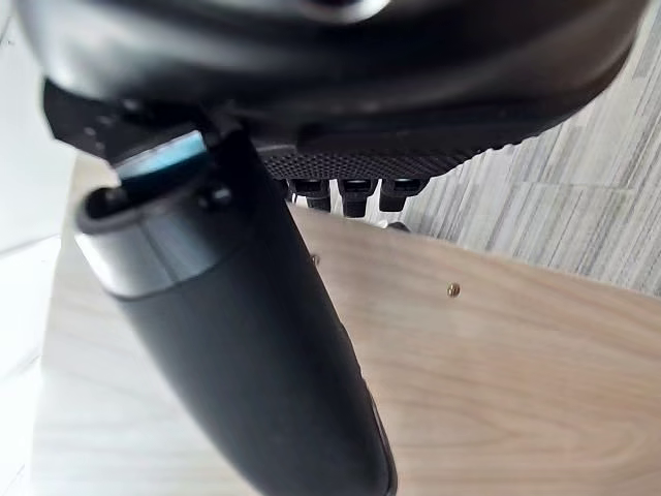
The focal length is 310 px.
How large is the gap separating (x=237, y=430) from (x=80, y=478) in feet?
0.38

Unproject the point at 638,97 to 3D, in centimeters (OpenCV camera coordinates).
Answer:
(70.2, -35.7, 71.0)

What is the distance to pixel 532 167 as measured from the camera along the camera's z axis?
3.172 feet

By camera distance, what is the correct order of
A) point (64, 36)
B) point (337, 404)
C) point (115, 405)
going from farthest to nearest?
point (115, 405), point (337, 404), point (64, 36)

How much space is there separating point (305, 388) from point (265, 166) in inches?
1.78

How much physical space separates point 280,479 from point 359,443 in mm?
19

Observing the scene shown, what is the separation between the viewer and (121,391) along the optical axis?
0.12 meters

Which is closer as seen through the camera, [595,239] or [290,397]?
[290,397]

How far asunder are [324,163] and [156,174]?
3.4 cm

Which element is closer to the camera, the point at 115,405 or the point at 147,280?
the point at 147,280

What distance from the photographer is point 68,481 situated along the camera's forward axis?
0.394 ft

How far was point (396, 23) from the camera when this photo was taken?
4.1 centimetres

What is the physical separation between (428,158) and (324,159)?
23mm

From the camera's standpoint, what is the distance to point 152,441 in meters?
0.12

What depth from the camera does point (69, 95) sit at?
5.0 cm

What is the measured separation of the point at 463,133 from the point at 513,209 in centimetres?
109.7

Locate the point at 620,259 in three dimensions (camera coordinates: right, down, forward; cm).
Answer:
(62.7, 1.9, 68.6)

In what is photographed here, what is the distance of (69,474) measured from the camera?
4.72 inches

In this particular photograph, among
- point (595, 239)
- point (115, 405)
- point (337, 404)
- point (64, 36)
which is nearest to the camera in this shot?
point (64, 36)

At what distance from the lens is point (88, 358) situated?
116 millimetres

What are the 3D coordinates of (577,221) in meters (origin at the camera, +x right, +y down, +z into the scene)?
(0.613, -0.075, 0.793)

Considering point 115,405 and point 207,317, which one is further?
point 115,405

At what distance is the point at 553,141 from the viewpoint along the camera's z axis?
0.92 m
